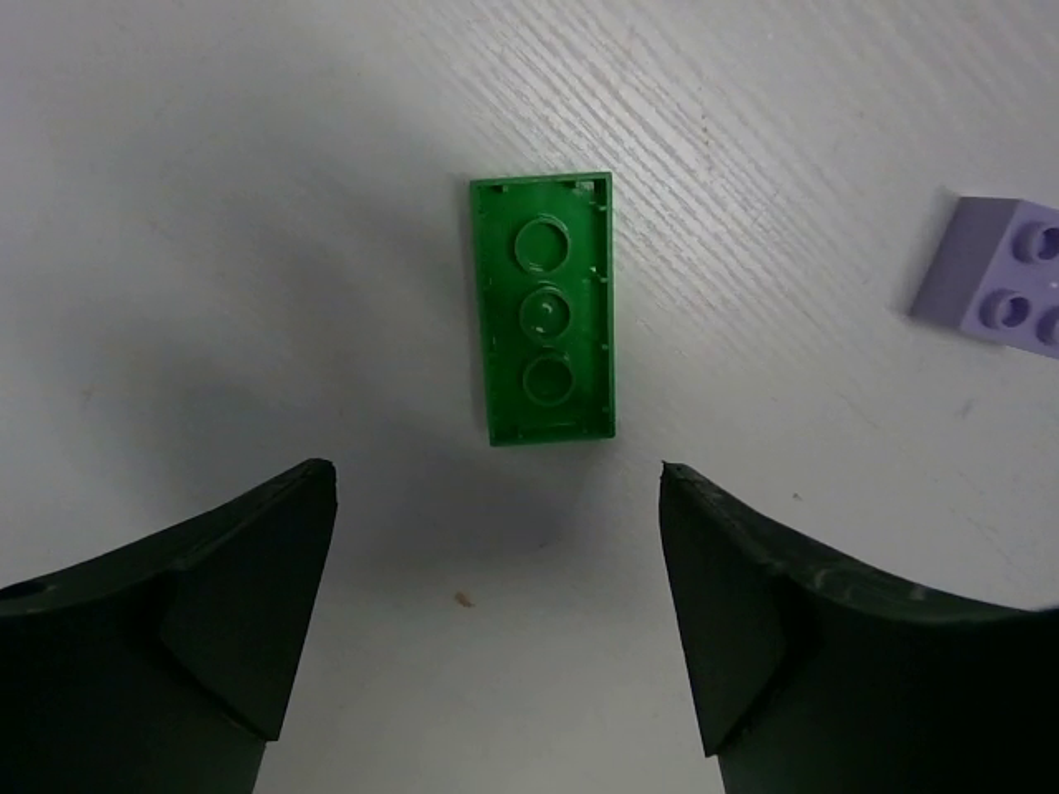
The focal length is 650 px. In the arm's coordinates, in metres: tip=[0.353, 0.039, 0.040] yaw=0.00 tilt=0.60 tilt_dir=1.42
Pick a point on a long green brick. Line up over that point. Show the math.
Long green brick: pixel (543, 311)
Going straight down, the gripper lands at: (488, 445)
Offset right in the image ≈ 0.014 m
Offset up in the image ≈ 0.034 m
Image right, in the arm's axes = (cos(yaw), sin(yaw)) = (cos(0.00), sin(0.00)) = (1.000, 0.000)
Image up, in the arm's axes = (-sin(yaw), cos(yaw)) = (0.000, 1.000)
Move = offset right × image right + offset up × image up = 0.014 × (1.000, 0.000) + 0.034 × (0.000, 1.000) = (0.014, 0.034) m
Goal = tip + move = (0.353, 0.039) + (0.014, 0.034) = (0.367, 0.073) m
Distance to move = √(0.014² + 0.034²) = 0.037 m
Lined up before moving (within 0.02 m)? 0.037 ≥ 0.02, so no
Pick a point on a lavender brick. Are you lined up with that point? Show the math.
Lavender brick: pixel (1010, 273)
Going straight down, the gripper lands at: (488, 445)
Offset right in the image ≈ 0.122 m
Offset up in the image ≈ 0.044 m
Image right, in the arm's axes = (cos(yaw), sin(yaw)) = (cos(0.00), sin(0.00)) = (1.000, 0.000)
Image up, in the arm's axes = (-sin(yaw), cos(yaw)) = (0.000, 1.000)
Move = offset right × image right + offset up × image up = 0.122 × (1.000, 0.000) + 0.044 × (0.000, 1.000) = (0.122, 0.044) m
Goal = tip + move = (0.353, 0.039) + (0.122, 0.044) = (0.475, 0.083) m
Distance to move = √(0.122² + 0.044²) = 0.130 m
Lined up (within 0.02 m)? 0.130 ≥ 0.02, so no
